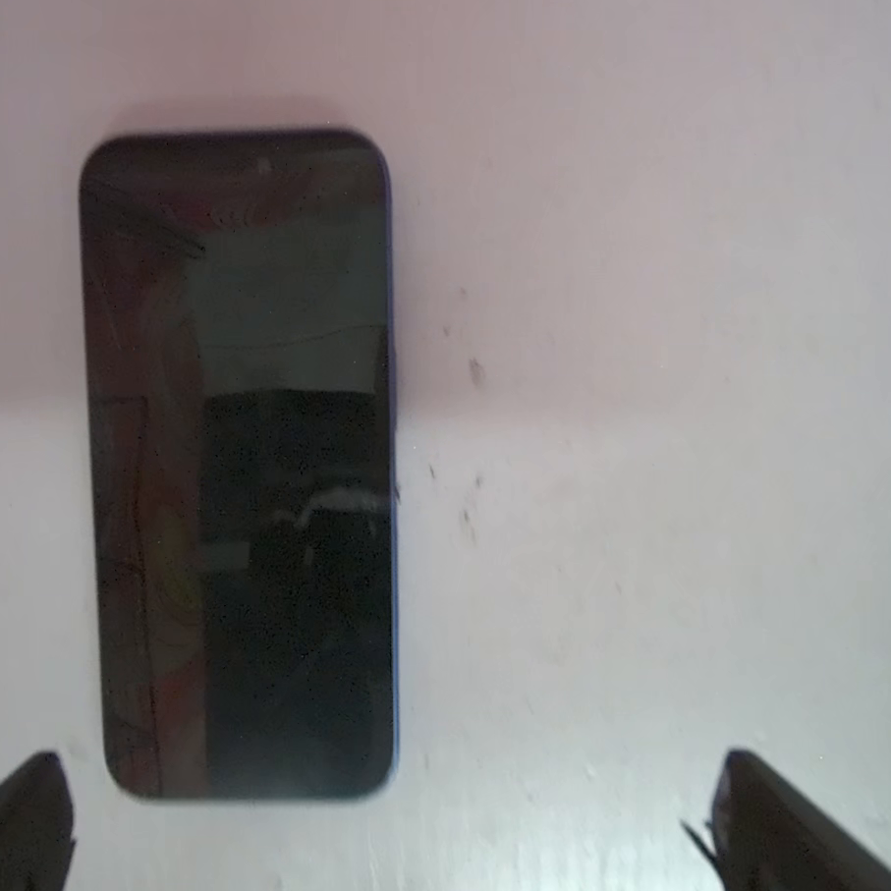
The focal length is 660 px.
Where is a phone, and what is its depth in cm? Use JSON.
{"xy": [238, 228], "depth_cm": 14.7}
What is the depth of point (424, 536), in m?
0.159
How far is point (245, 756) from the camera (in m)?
0.155
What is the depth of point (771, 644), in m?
0.157
